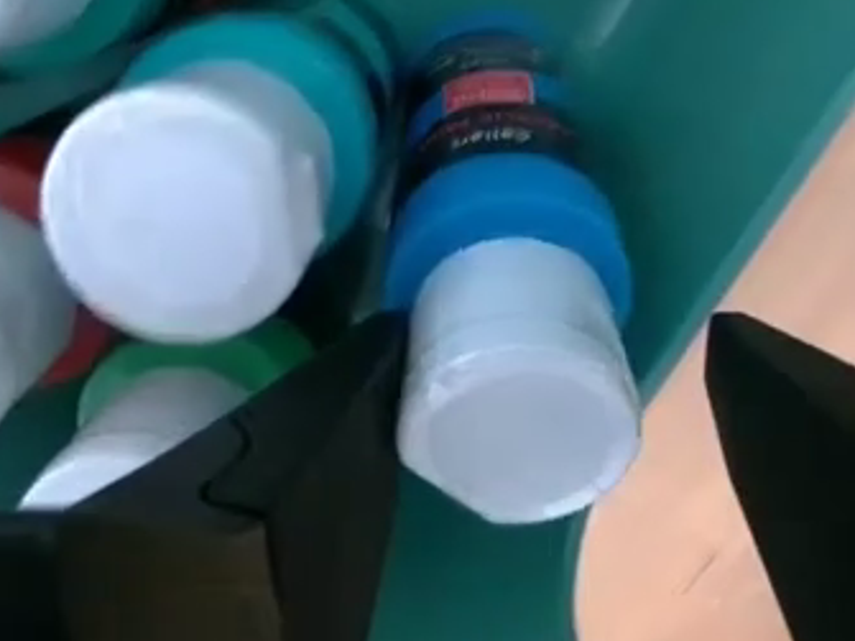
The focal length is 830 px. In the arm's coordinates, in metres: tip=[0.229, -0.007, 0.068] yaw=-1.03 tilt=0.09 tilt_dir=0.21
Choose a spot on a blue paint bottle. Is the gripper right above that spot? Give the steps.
Blue paint bottle: pixel (504, 297)
Spot straight below the gripper: (565, 355)
Offset right in the image ≈ -0.009 m
Offset up in the image ≈ 0.016 m
Image right, in the arm's axes = (cos(yaw), sin(yaw)) = (cos(-1.03), sin(-1.03)) = (0.515, -0.857)
Image up, in the arm's axes = (-sin(yaw), cos(yaw)) = (0.857, 0.515)
Move = offset right × image right + offset up × image up = -0.009 × (0.515, -0.857) + 0.016 × (0.857, 0.515) = (0.009, 0.016) m
Goal = tip + move = (0.229, -0.007) + (0.009, 0.016) = (0.238, 0.009) m
Length of the move = √(0.009² + 0.016²) = 0.018 m
Lined up (within 0.02 m)? 0.018 < 0.02, so yes
